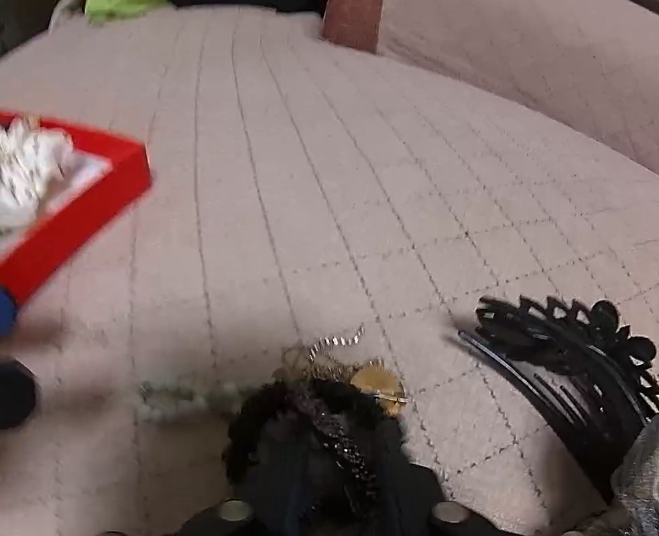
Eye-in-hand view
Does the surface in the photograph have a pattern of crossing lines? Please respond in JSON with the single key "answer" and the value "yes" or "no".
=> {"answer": "yes"}
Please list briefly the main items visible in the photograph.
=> Red box with a white ruffled item, black hair comb, black fuzzy item, chain, round gold-coloured piece, pale beaded strand, quilted fabric
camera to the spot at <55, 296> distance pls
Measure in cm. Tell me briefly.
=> Estimated at 16.3 cm.
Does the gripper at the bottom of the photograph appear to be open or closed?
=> Partly open
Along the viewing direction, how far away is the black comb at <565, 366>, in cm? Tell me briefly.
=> Estimated at 13.7 cm.
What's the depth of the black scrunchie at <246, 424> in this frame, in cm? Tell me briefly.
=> Roughly 12.3 cm from the viewpoint.
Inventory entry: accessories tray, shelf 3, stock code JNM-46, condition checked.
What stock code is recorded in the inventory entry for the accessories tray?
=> JNM-46
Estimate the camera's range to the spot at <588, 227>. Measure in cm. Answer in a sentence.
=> The spot at <588, 227> sits about 23.6 cm away.
